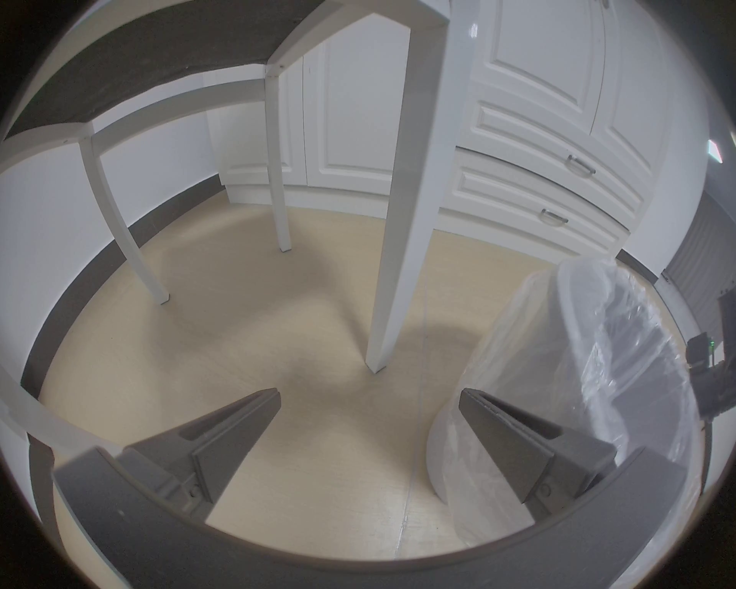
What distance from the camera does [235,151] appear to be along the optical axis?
1.712 feet

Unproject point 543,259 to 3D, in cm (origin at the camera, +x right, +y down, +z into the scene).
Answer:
(65.2, -13.1, 57.7)

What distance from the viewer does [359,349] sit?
315 mm

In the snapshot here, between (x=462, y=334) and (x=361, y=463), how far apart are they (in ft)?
0.895

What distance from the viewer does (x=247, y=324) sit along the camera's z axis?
1.079 ft

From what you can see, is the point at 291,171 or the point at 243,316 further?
the point at 291,171

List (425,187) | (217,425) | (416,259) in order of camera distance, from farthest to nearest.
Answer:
(416,259) → (425,187) → (217,425)

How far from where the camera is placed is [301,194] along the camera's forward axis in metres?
0.626

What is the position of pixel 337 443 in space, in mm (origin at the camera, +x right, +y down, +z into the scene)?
(-38, 191, 216)

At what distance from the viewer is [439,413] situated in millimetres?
245

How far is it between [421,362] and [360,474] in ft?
0.610

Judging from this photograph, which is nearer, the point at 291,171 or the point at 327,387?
the point at 327,387

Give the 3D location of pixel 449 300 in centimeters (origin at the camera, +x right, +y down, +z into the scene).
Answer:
(17.5, 1.0, 40.7)

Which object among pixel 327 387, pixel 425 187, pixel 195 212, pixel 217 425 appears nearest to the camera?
pixel 217 425

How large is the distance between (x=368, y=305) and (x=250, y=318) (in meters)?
0.227

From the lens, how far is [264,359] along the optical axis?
0.944 feet

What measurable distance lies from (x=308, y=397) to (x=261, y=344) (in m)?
0.124

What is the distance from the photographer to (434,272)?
18.33 inches

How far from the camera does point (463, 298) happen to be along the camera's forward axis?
0.412m

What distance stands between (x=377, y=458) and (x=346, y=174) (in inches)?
26.19

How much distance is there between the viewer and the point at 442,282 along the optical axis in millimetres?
443

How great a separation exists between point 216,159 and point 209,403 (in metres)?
0.824

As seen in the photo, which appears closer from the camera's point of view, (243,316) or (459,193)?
(243,316)
